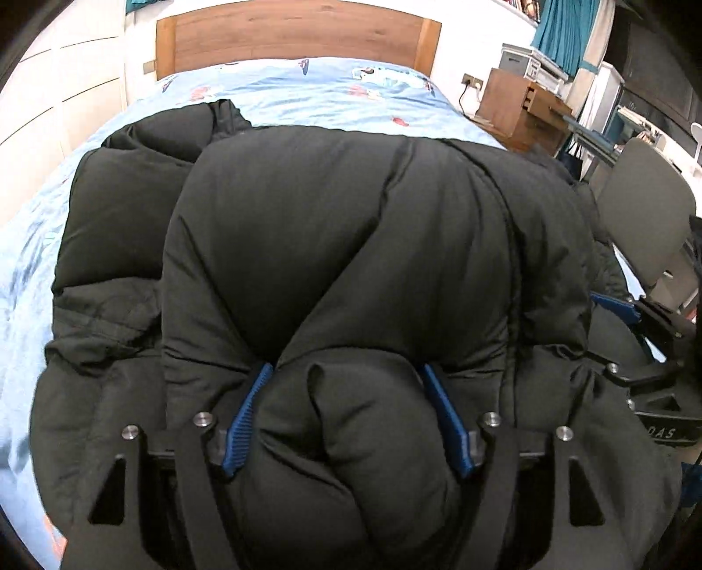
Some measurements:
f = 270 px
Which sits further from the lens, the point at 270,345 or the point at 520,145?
the point at 520,145
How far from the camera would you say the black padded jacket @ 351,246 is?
approximately 8.7 centimeters
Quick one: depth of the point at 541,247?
approximately 9.4 centimeters
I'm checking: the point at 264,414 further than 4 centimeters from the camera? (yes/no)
yes
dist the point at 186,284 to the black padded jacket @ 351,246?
approximately 6.7 centimeters
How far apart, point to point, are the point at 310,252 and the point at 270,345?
approximately 4.3 centimeters
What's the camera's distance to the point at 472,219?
approximately 9.0 centimeters
